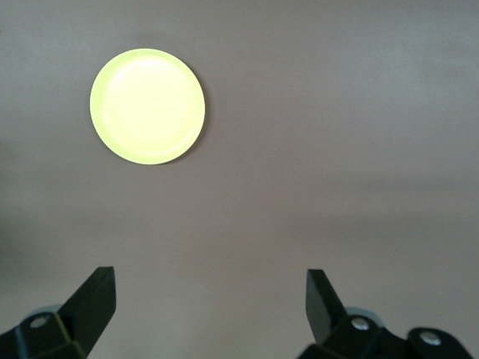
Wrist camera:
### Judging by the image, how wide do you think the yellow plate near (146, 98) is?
Approximately 18.4 centimetres.

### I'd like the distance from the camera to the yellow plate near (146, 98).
The depth is 53.0 centimetres.

